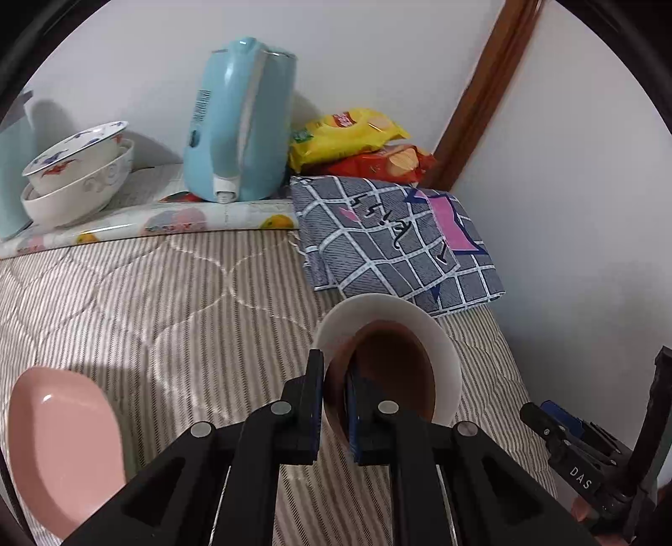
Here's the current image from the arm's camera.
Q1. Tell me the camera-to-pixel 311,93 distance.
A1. About 33.4 cm from the camera.

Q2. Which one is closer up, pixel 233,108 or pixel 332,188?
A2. Pixel 233,108 is the nearer one.

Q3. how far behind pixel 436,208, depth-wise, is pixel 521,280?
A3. Just about 6.1 cm.

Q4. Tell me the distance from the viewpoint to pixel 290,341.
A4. About 22.5 cm from the camera.

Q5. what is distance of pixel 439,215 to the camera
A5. Estimated at 31.9 cm.

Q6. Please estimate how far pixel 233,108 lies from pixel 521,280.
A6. It comes to 50.5 cm.

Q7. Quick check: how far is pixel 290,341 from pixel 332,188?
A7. About 17.1 cm.

